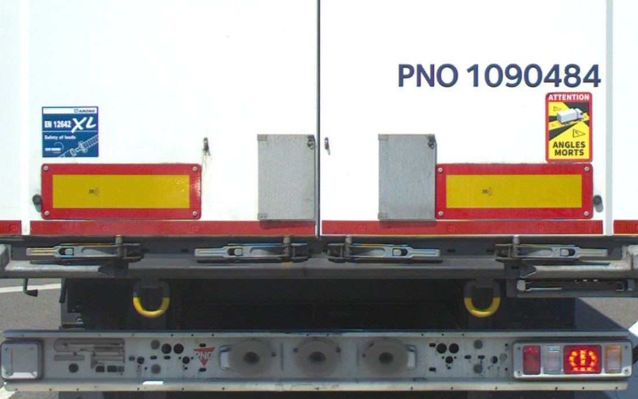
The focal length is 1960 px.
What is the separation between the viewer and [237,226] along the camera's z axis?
7393 millimetres

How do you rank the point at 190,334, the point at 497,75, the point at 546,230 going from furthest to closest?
the point at 190,334
the point at 497,75
the point at 546,230

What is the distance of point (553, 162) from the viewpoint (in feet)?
23.8

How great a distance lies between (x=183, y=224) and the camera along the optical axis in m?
6.96

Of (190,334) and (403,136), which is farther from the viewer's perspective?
(190,334)

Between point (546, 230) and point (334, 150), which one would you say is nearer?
point (546, 230)

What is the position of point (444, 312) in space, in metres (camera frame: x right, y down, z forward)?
(0.60, 0.53, 9.30)

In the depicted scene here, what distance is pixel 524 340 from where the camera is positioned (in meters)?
9.39

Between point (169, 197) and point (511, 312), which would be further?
point (511, 312)

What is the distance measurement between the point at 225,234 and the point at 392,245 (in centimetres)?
59

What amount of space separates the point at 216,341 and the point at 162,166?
227cm

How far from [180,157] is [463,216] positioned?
3.72 ft

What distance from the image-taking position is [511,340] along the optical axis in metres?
9.40

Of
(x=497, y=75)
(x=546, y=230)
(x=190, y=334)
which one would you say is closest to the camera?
(x=546, y=230)

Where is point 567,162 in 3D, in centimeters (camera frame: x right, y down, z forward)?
(92, -14, 727)

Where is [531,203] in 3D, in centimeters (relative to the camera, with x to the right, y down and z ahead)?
(76, 1, 694)

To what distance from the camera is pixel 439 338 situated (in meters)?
9.64

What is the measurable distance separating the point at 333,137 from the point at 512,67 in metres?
0.73

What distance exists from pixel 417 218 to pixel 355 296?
72.1 inches

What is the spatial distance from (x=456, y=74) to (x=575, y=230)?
2.47 ft

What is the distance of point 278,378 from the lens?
7.28 m

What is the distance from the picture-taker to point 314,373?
24.1 ft

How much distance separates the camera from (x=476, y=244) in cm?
695
